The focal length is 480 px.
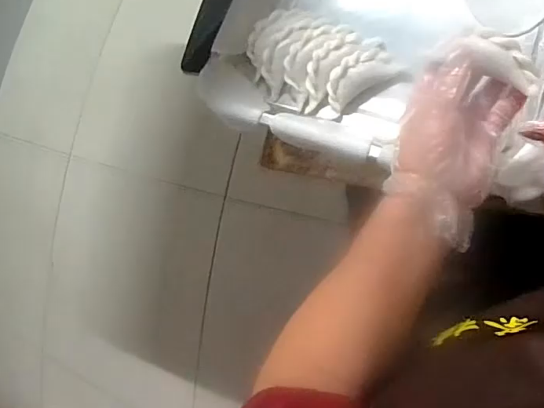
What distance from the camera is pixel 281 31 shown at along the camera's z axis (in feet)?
1.747

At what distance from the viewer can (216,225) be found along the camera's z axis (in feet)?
3.700

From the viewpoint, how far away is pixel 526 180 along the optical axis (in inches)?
15.07

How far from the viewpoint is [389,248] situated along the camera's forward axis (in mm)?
341

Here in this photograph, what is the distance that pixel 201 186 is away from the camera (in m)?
1.154

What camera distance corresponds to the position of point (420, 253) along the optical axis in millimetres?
328

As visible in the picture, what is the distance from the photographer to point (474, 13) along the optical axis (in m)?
0.468

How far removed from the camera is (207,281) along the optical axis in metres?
1.125
